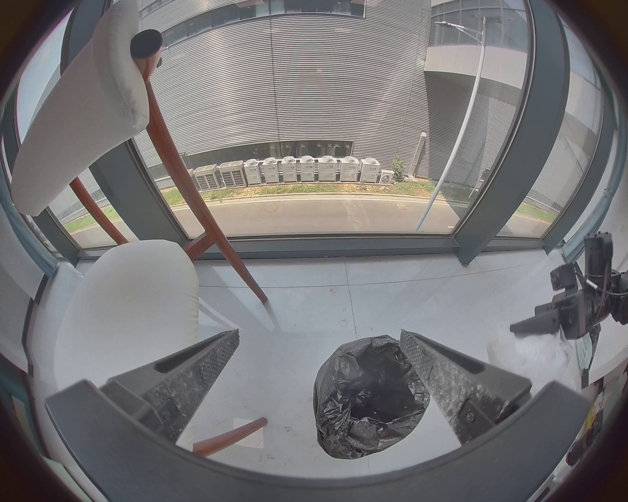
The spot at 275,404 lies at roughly 399 millimetres from the camera.
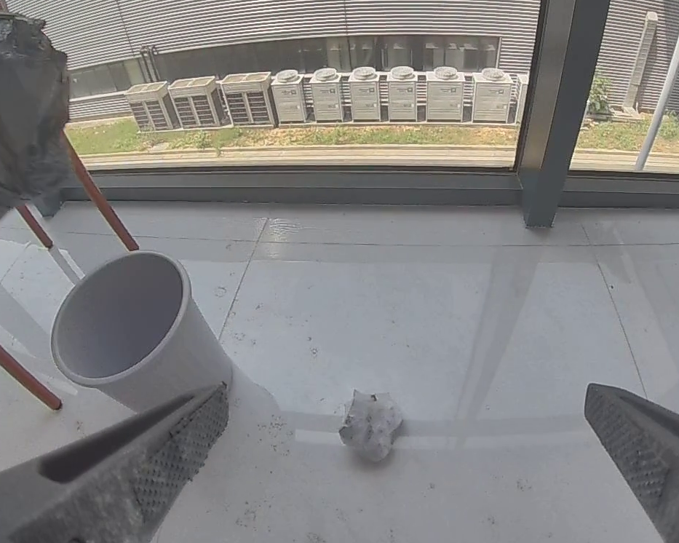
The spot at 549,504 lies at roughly 345 millimetres from the camera.
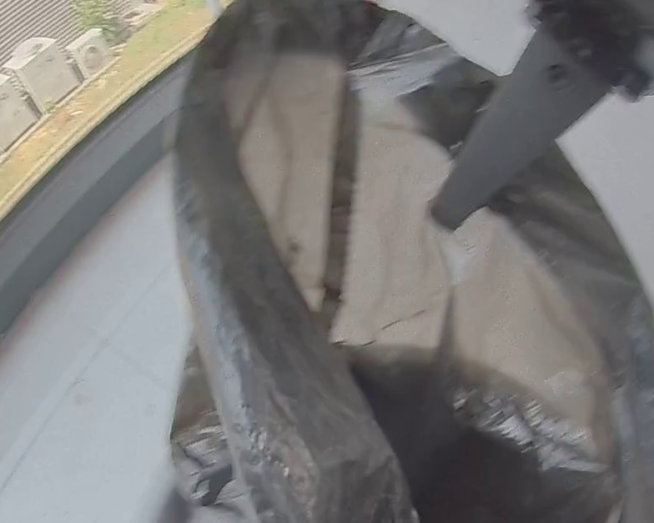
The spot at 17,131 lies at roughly 467 millimetres from the camera.
